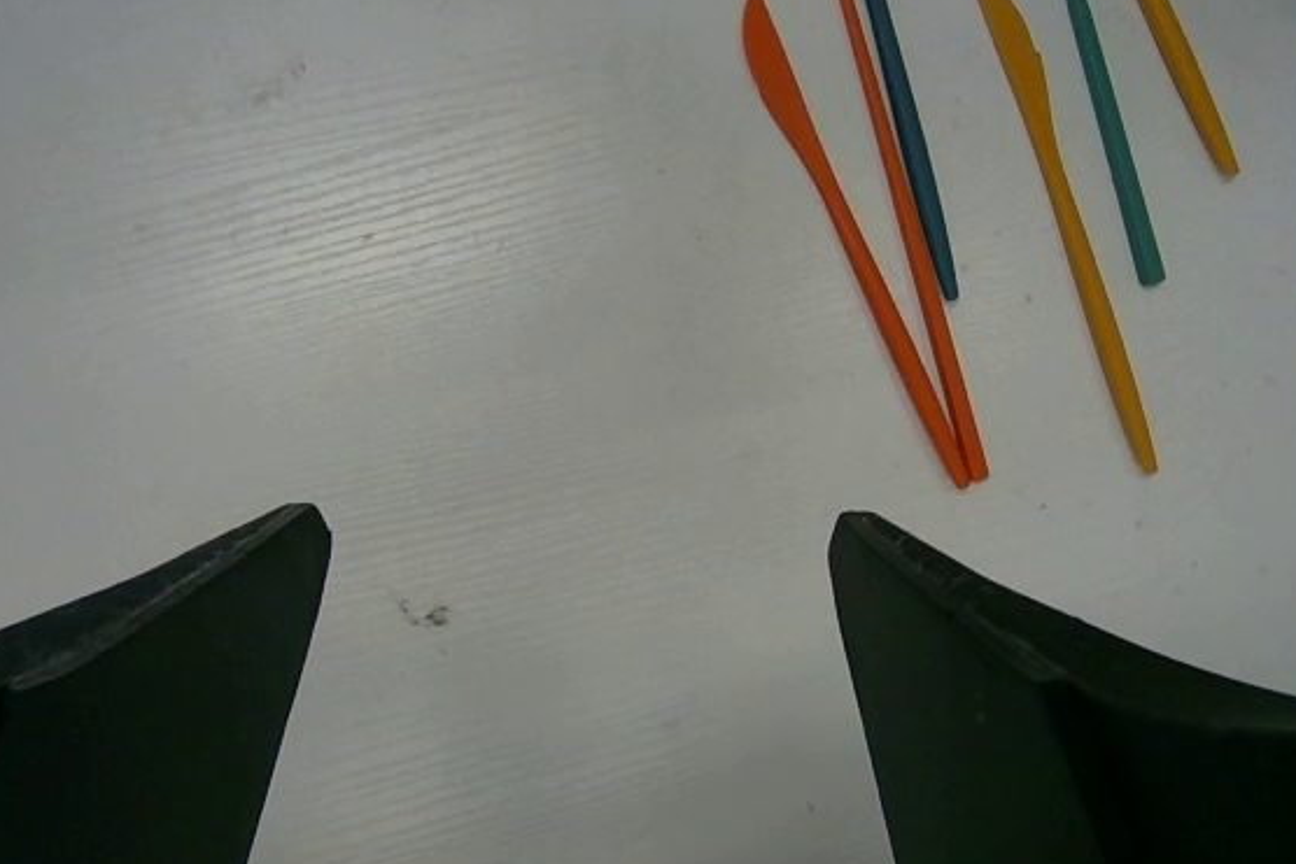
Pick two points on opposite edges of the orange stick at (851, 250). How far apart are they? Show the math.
True size ≈ 17.6 cm
Edges: (746, 10), (951, 477)
Size in the image = √((951 - 746)² + (477 - 10)²) = 510 px
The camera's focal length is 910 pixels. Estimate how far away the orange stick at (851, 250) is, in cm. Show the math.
Depth = focal length · true size / size in the image = 910 · 17.6 / 510 = 31.4 cm
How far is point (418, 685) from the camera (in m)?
0.300
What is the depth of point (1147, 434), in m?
0.314
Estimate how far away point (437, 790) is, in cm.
29.9
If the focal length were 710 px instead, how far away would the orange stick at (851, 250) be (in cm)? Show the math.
Depth = focal length · true size / size in the image = 710 · 17.6 / 510 = 24.5 cm
